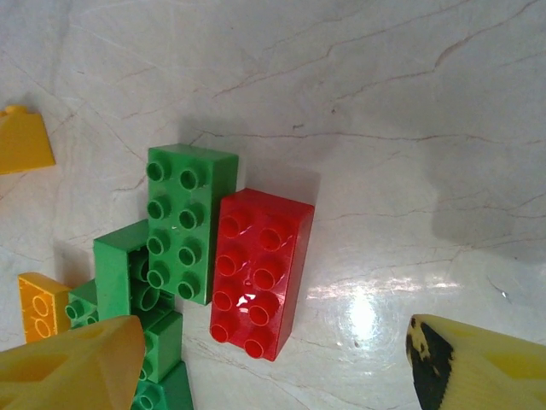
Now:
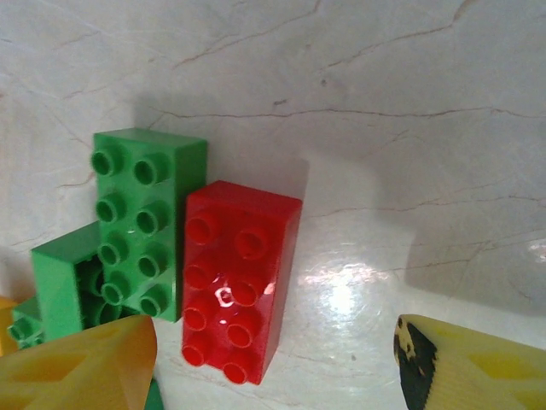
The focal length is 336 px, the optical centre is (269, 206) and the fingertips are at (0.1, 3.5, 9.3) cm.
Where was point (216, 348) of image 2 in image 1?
[239, 326]
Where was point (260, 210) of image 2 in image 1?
[279, 212]
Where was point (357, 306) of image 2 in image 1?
[359, 297]
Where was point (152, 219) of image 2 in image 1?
[192, 217]
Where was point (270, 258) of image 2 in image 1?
[286, 251]
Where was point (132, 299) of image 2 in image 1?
[171, 284]
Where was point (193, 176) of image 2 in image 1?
[226, 183]
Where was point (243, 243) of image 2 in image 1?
[264, 238]
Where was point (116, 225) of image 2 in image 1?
[162, 221]
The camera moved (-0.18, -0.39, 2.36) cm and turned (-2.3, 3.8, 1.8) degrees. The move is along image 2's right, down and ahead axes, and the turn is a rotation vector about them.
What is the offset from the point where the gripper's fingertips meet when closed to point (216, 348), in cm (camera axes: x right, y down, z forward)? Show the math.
Same point in image 1: (239, 326)
Lens distortion: small
Without the rotation = (239, 326) rotated by (2.3, -3.8, -1.8) degrees = (220, 313)
Parallax in y = 313 - 348 = -35 px
Pixels from centre = 313 - 206 = 107 px
Depth = (focal length · move down - pixels from centre · move ahead) / parallax = (336 · (-0.39) - 107 · 2.36) / (-35) = (-131.04 - 252.52) / (-35) = -383.56 / (-35) = 11.0 cm
Right of the camera = (x - centre x) · depth / focal length = (216 - 269) · 11.0 / 336 = -1.7 cm
Down from the camera = (y - centre y) · depth / focal length = (348 - 206) · 11.0 / 336 = 4.6 cm
From the fingertips = (right, down, depth) - fingertips = (-1.7, 4.6, 11.0) - (0.1, 3.5, 9.3) = (-1.8, 1.1, 1.7) cm
Is that point where the fingertips would close? maybe
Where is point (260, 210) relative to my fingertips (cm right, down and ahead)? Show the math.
Same point in image 1: (279, 212)
Lens distortion: small
Without the rotation = (279, 212) rotated by (2.3, -3.8, -1.8) degrees = (257, 199)
Parallax in y = 199 - 210 = -11 px
Pixels from centre = 199 - 206 = -7 px
Depth = (focal length · move down - pixels from centre · move ahead) / parallax = (336 · (-0.39) - (-7) · 2.36) / (-11) = (-131.04 - (-16.52)) / (-11) = -114.52 / (-11) = 10.4 cm
Right of the camera = (x - centre x) · depth / focal length = (260 - 269) · 10.4 / 336 = -0.3 cm
Down from the camera = (y - centre y) · depth / focal length = (210 - 206) · 10.4 / 336 = 0.1 cm
From the fingertips = (right, down, depth) - fingertips = (-0.3, 0.1, 10.4) - (0.1, 3.5, 9.3) = (-0.4, -3.4, 1.1) cm
Is that point where the fingertips would close? no
